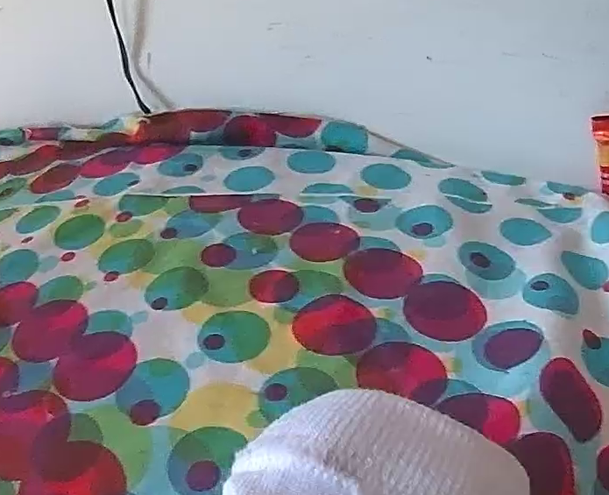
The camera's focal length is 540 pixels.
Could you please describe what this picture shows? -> A white, ribbed fabric-like object is at the bottom of the view, in front of a cloth covered in colourful overlapping dots, with a pale wall and a dark cord behind.
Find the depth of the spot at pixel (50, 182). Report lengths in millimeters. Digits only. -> 276
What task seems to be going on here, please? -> Unclear; possibly handling fabric
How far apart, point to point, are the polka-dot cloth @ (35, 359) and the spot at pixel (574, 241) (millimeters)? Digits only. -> 223
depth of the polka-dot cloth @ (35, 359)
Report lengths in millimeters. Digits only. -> 171
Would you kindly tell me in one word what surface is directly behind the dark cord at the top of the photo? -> Wall
